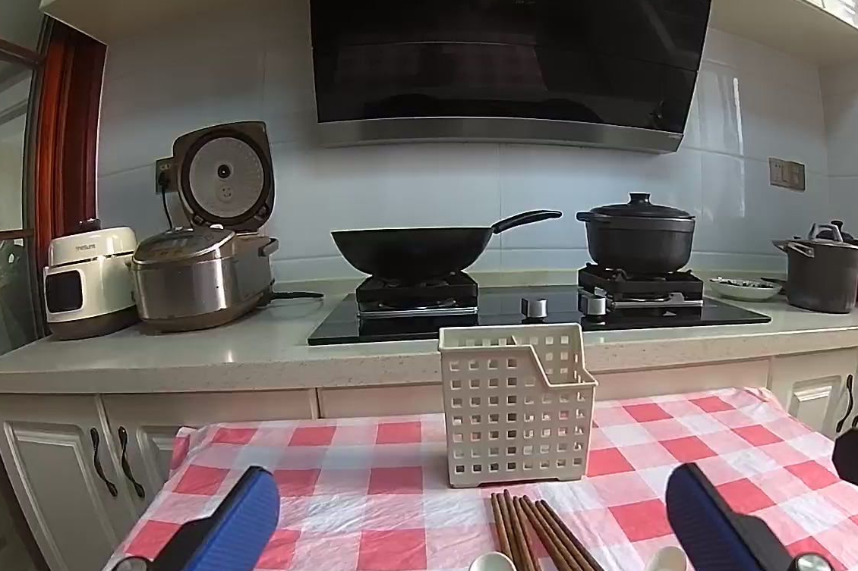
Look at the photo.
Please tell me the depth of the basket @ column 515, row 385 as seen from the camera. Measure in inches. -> 17.0 in
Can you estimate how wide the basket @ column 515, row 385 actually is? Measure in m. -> 0.144 m
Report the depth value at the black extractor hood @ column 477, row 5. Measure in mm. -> 807 mm
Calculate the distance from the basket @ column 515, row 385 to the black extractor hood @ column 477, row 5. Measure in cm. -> 83.5 cm
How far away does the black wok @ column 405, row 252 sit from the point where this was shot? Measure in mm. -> 780 mm
